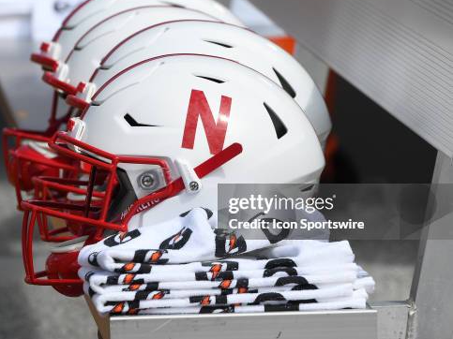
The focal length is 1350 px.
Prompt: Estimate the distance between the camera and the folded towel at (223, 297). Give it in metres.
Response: about 1.31 m

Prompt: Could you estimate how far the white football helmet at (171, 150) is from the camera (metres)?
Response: about 1.44 m

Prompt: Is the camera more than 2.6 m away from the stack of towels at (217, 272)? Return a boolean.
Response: false

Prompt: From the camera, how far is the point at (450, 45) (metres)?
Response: about 1.48 m

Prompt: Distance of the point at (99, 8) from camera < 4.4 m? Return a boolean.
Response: true

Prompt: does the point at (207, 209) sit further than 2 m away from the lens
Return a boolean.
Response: false

